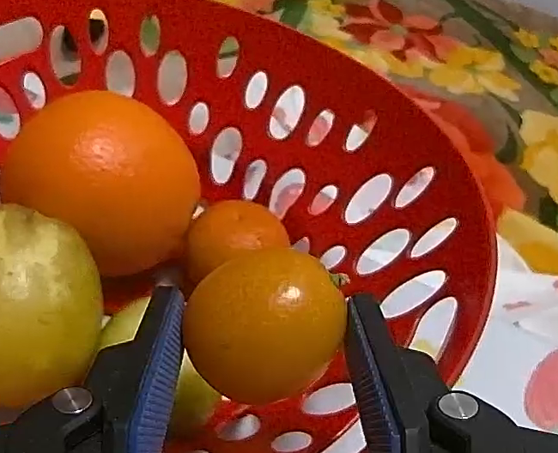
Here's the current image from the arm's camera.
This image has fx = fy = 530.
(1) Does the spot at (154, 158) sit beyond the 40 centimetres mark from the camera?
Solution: No
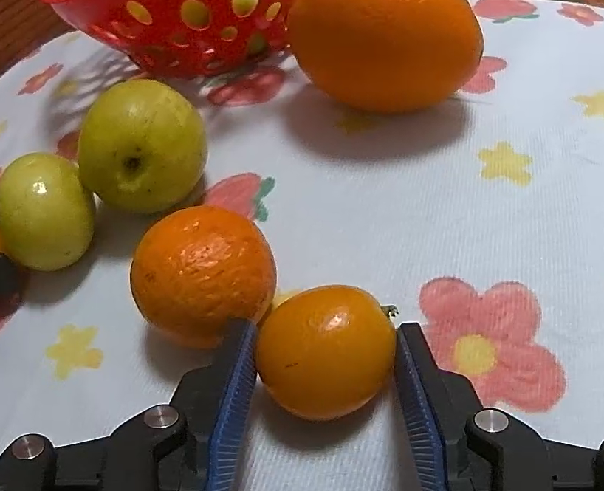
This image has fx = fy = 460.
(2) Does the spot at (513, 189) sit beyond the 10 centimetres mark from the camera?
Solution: Yes
